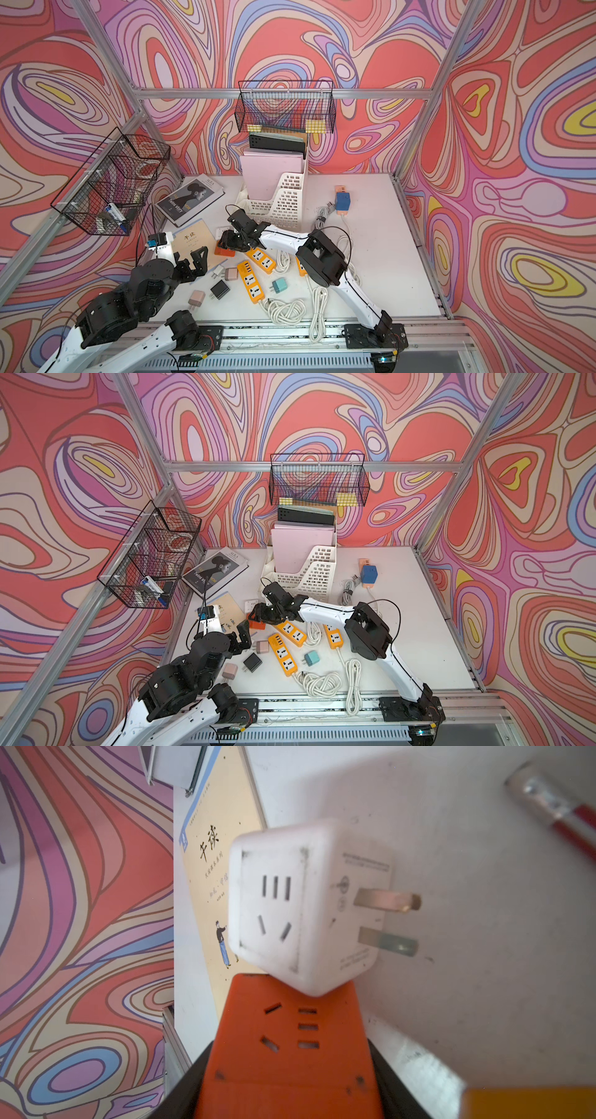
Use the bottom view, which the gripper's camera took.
Projected onto the approach axis, the distance from the fingertips to the white cube plug at x=291, y=908 comes to 0.4 inches.
Along the gripper's own axes, the orange cube socket at x=291, y=1036 is offset from the fingertips by 0.0 inches right, 1.0 inches up and 0.5 inches back.
Lining up the fingers on the white cube plug at x=291, y=908 means moving them 0.0 inches right and 2.4 inches up.
